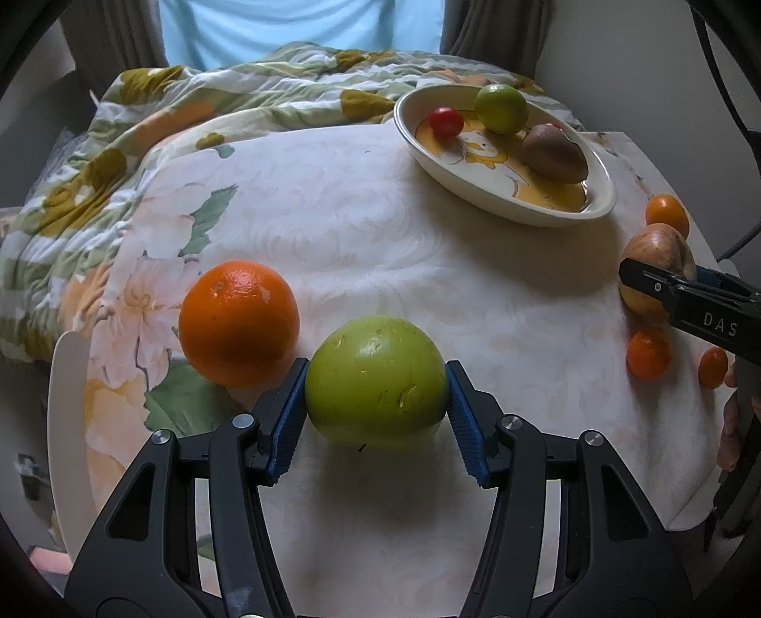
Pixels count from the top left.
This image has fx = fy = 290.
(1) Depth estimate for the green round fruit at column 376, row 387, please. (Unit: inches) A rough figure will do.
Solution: approximately 3 in
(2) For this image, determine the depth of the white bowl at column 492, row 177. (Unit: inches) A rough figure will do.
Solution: approximately 8 in
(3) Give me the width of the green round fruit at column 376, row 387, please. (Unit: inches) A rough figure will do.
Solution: approximately 2 in
